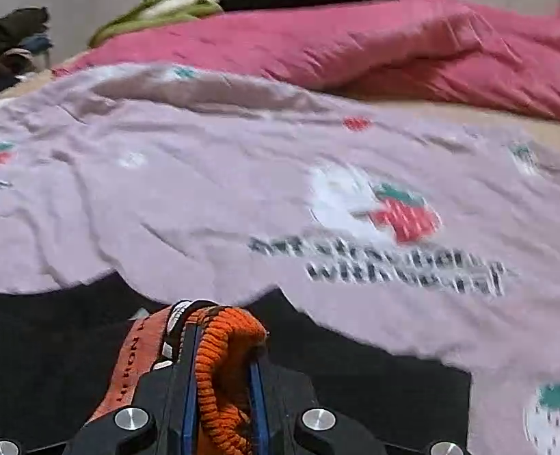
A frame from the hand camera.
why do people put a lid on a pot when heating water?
It keeps the heat in, so the water boils faster.
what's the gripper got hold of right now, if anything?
An orange and black knitted fabric item
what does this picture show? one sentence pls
A robot gripper holding a piece of orange and black fabric over a pale pink strawberry-print sheet.
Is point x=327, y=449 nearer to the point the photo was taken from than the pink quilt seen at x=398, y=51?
yes
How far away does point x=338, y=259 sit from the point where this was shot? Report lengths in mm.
375
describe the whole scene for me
A dark gripper is at the bottom of the view with an orange and black fabric item between its jaws, above a flat black area. Behind it is a pale pink sheet printed with strawberries and some dark lettering. A brighter pink cloth is bunched up along the back, with some green fabric and dark items near the top left.
